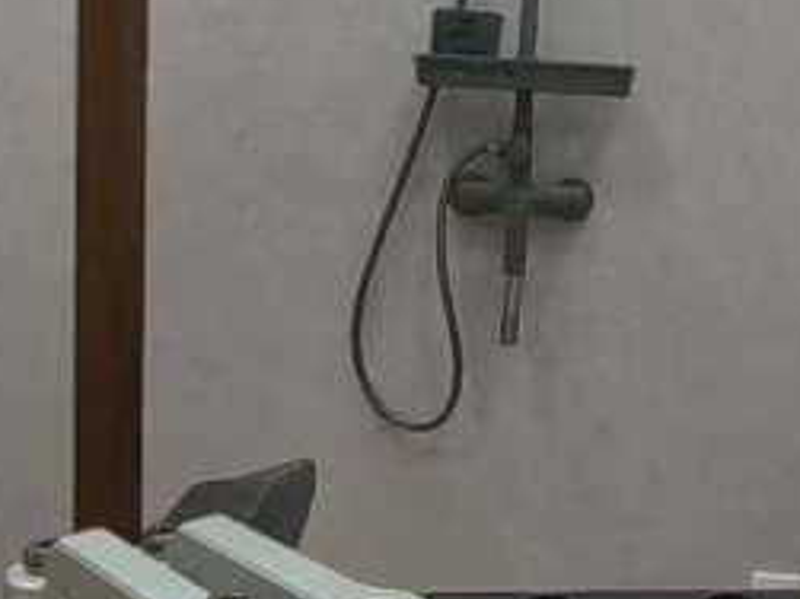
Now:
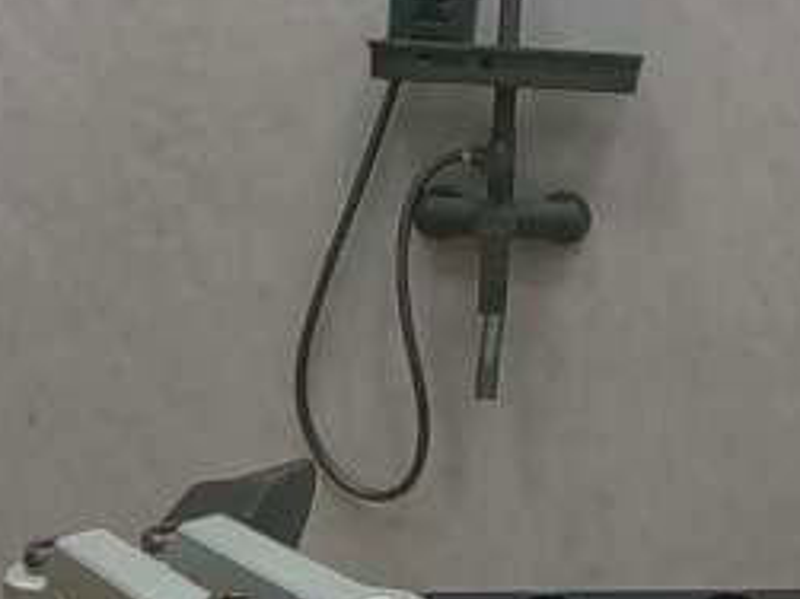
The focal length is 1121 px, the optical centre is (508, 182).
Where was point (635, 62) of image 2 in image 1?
[629, 71]
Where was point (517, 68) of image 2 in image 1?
[534, 77]
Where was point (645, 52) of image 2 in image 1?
[637, 63]
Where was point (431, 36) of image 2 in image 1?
[465, 51]
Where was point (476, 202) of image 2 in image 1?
[501, 185]
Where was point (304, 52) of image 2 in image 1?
[360, 63]
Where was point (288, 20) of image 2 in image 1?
[347, 36]
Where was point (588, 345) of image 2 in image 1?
[591, 303]
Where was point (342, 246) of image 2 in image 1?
[390, 221]
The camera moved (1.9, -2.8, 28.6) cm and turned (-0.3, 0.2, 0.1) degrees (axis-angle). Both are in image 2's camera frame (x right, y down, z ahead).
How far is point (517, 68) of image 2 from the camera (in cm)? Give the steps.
Same point in image 1: (534, 77)
Lens distortion: small
With the camera's turn undone = (534, 77) rotated by (0.3, -0.2, -0.1) degrees = (530, 71)
Shift in x = 530 - 517 = 13 px
Pixels from centre = 530 - 508 = 22 px
Depth = (focal length * move right - pixels from centre * move ahead) / shift = (1121 * 1.9 - 22 * 28.6) / 13 = (2129.9 - 629.2) / 13 = 1500.7 / 13 = 115.4 cm
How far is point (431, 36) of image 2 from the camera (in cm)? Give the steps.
Same point in image 1: (465, 51)
Lens distortion: small
With the camera's turn undone = (465, 51) rotated by (0.3, -0.2, -0.1) degrees = (461, 45)
Shift in x = 461 - 431 = 30 px
Pixels from centre = 461 - 508 = -47 px
Depth = (focal length * move right - pixels from centre * move ahead) / shift = (1121 * 1.9 - (-47) * 28.6) / 30 = (2129.9 - (-1344.2)) / 30 = 3474.1 / 30 = 115.8 cm
